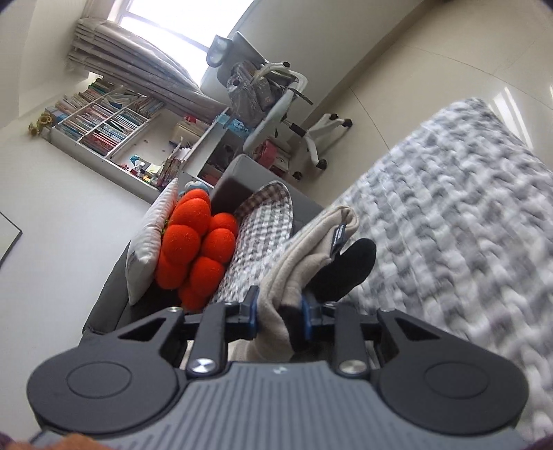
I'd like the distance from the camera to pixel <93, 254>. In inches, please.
Approx. 44.4 in

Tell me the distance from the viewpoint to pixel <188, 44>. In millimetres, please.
Approx. 1772 mm

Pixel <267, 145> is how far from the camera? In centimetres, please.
Approx. 213.2 cm

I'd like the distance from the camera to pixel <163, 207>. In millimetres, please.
Approx. 865 mm

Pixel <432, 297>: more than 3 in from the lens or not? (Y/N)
Y

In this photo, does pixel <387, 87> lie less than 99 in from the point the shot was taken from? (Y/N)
Y

